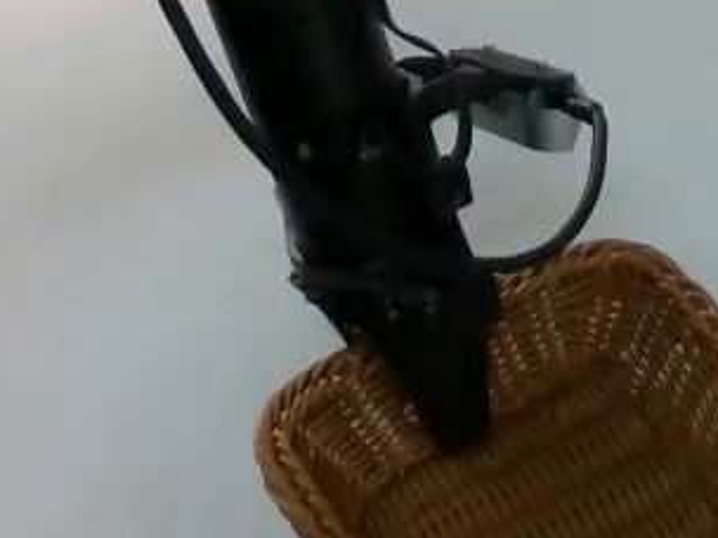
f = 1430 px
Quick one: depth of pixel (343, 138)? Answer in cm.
49.6

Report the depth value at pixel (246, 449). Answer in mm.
615

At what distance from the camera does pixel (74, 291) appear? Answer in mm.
681

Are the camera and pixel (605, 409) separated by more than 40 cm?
yes

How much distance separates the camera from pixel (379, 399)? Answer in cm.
57.0

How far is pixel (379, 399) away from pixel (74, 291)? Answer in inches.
7.1

